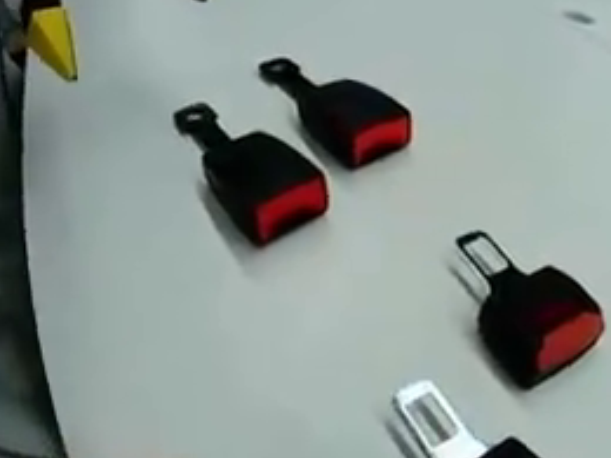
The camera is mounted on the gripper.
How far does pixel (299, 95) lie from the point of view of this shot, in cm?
The depth is 38.2 centimetres.

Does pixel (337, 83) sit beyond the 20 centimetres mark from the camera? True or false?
true

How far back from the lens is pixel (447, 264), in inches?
I'd say 10.8 inches.

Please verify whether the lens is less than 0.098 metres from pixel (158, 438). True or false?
false

